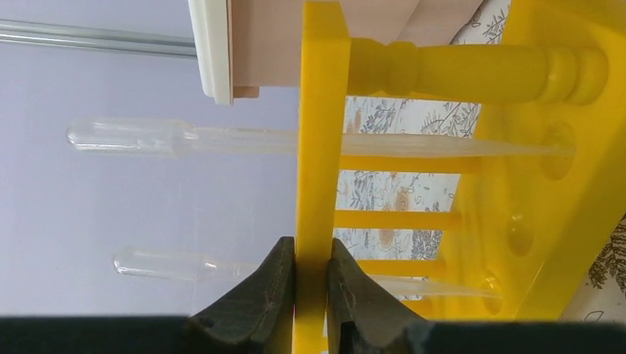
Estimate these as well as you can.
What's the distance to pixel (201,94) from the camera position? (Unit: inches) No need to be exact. 32
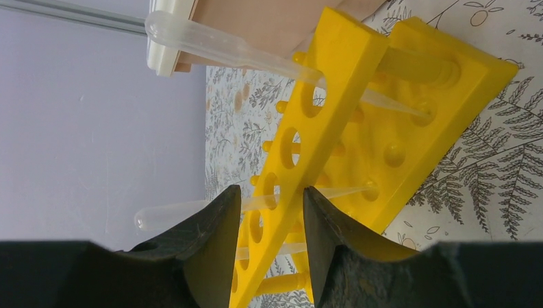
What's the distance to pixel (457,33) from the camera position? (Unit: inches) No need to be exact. 7
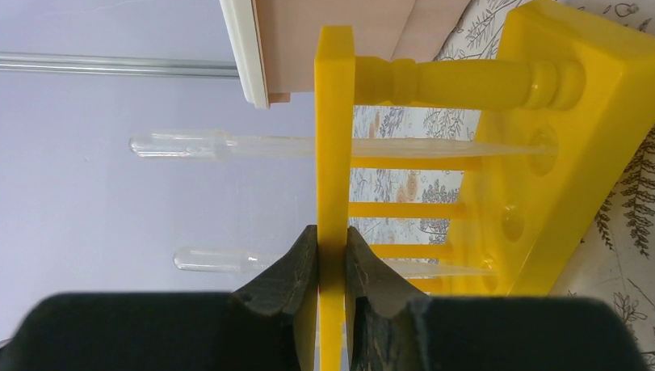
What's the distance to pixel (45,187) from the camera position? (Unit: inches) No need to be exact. 30
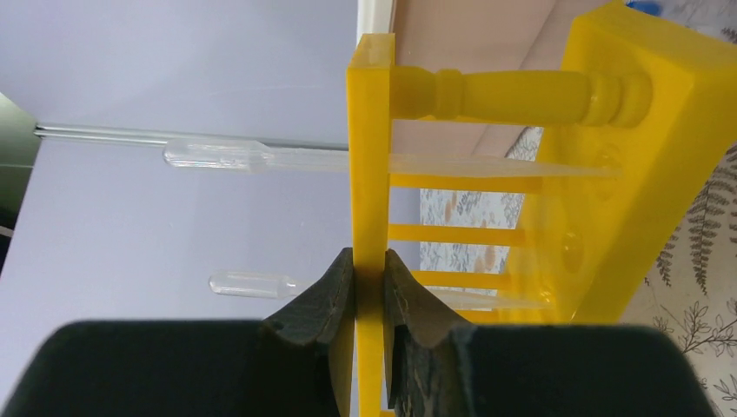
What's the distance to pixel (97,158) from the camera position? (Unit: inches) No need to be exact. 36
